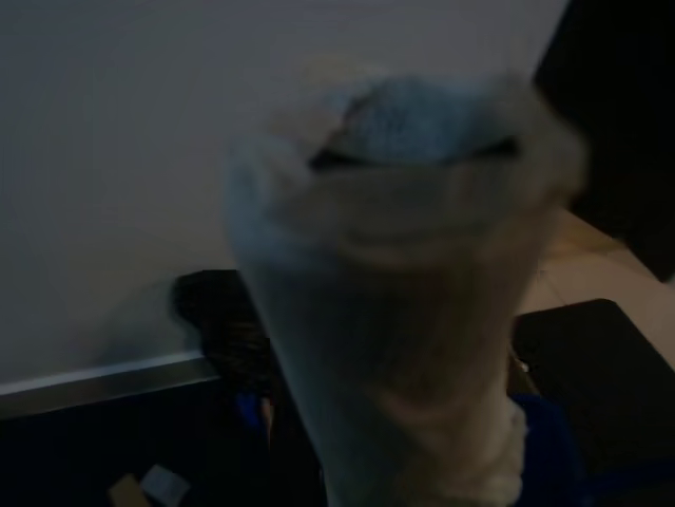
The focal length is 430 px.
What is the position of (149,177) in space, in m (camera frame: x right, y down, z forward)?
(-0.238, -0.093, 0.538)

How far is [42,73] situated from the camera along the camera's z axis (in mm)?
417

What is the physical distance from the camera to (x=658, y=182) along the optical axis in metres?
1.26

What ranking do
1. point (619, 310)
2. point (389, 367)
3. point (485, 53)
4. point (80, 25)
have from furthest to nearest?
1. point (619, 310)
2. point (485, 53)
3. point (80, 25)
4. point (389, 367)

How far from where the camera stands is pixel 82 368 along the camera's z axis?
0.81 meters

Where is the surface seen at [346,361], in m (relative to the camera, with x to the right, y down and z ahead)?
(0.002, 0.026, 0.101)

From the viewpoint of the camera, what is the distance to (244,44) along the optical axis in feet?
1.48

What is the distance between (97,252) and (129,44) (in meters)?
0.31

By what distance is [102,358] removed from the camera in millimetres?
810

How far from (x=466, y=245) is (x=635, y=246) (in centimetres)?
155.3

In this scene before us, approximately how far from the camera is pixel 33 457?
0.78 meters

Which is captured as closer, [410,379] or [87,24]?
[410,379]

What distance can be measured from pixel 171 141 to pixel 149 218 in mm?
129

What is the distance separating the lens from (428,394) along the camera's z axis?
0.10 metres

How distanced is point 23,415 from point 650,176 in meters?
1.68

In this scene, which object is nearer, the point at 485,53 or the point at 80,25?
the point at 80,25

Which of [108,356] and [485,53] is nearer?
[485,53]

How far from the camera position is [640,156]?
49.43 inches

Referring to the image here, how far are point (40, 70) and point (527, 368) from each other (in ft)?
3.56

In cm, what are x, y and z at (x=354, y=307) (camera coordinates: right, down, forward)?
(0.4, 1.3, 10.4)

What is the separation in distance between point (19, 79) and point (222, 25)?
20.1cm

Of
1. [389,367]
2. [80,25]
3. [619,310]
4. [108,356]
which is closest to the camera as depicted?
[389,367]

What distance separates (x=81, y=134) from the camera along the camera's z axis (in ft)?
1.54
